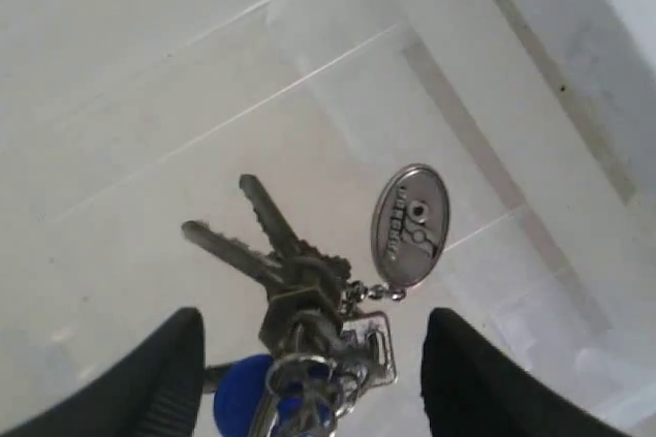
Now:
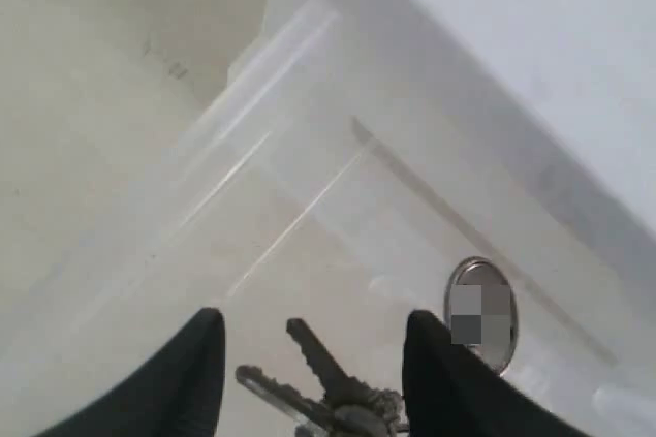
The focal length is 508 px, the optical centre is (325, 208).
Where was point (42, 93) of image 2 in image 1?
out of view
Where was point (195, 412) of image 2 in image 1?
on the gripper
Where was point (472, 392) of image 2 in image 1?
on the gripper
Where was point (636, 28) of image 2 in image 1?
out of view
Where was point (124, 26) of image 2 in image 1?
out of view
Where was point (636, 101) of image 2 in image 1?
out of view
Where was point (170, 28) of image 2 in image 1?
out of view
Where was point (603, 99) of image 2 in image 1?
out of view
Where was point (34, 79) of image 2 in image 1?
out of view
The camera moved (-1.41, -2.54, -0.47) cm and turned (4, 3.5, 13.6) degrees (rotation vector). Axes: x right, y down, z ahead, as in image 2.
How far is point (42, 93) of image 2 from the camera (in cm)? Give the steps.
Match in image 1: out of view, so can't triangulate
Estimated depth ~ 29.7 cm
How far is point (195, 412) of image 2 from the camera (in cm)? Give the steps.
Match in image 1: it moves with the camera, so can't triangulate
Estimated depth ~ 8.9 cm
